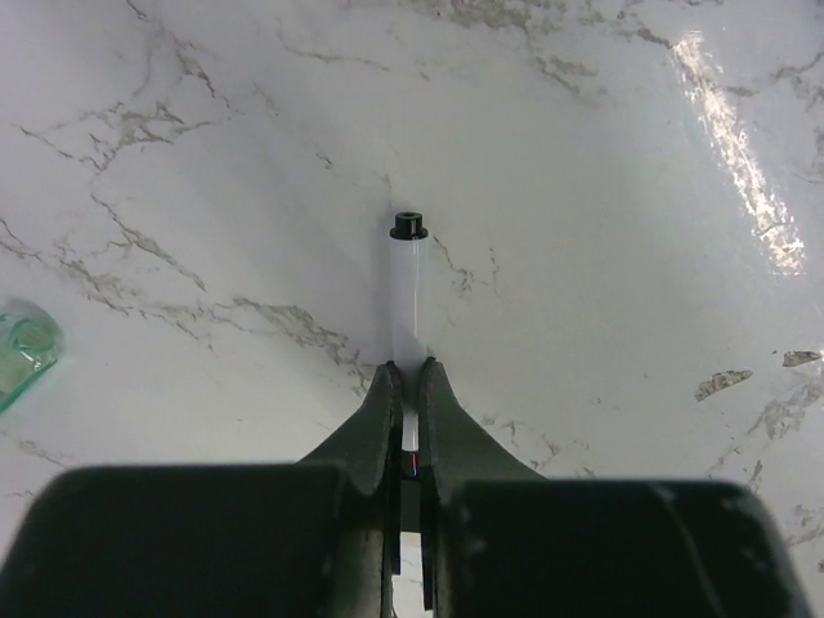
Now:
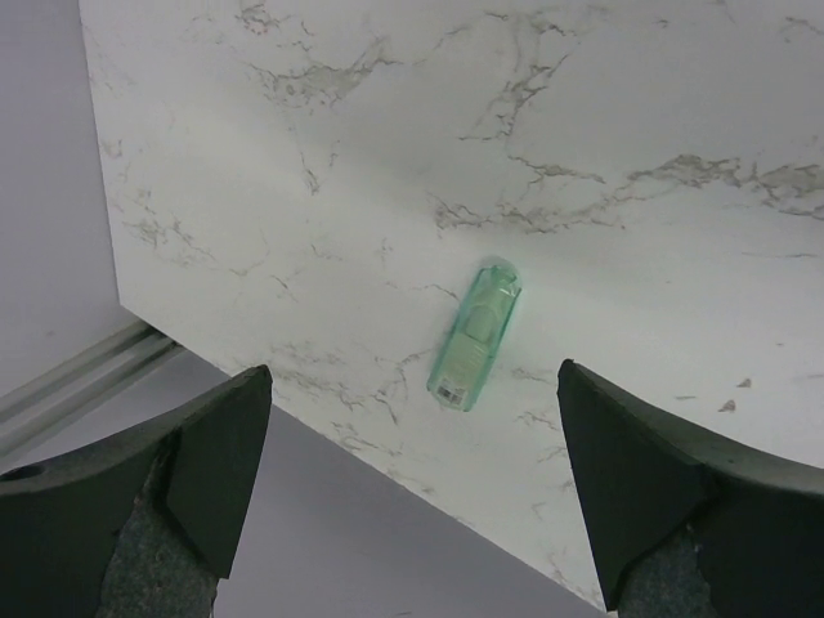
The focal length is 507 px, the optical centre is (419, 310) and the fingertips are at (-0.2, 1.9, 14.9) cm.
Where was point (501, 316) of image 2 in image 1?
[9, 387]
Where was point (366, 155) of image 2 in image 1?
out of view
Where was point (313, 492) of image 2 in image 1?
out of view
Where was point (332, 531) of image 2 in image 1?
out of view
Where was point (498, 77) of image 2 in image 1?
[109, 89]
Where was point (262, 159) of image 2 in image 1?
out of view
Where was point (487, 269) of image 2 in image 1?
[13, 316]
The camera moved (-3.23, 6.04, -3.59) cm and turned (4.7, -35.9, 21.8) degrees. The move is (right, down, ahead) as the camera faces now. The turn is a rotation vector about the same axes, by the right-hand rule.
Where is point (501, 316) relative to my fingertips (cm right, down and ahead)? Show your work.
In image 1: (9, 387)
Lens distortion: small
Corrected for the turn = (9, 387) rotated by (-4.7, 35.9, -21.8) degrees = (433, 476)
Parallax in y = 476 - 316 = 160 px
Pixels from centre = 476 - 310 = 166 px
Depth = (focal length * move down - pixels from centre * move ahead) / parallax = (507 * 6.04 - 166 * (-3.59)) / 160 = (3062.28 - (-595.94)) / 160 = 3658.22 / 160 = 22.9 cm
Right of the camera = (x - centre x) * depth / focal length = (501 - 419) * 22.9 / 507 = 3.7 cm
Down from the camera = (y - centre y) * depth / focal length = (316 - 310) * 22.9 / 507 = 0.3 cm
Offset = (right, down, depth) - fingertips = (3.7, 0.3, 22.9) - (-0.2, 1.9, 14.9) = (3.9, -1.6, 8.0) cm
Between the fingers? no
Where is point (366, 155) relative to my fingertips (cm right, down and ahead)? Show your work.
In image 1: out of view, so can't triangulate
Depth by eye ~ 23.1 cm
Right of the camera = (x - centre x) * depth / focal length = (366 - 419) * 23.1 / 507 = -2.4 cm
Down from the camera = (y - centre y) * depth / focal length = (155 - 310) * 23.1 / 507 = -7.1 cm
Offset = (right, down, depth) - fingertips = (-2.4, -7.1, 23.1) - (-0.2, 1.9, 14.9) = (-2.2, -9.0, 8.2) cm
Between the fingers? no
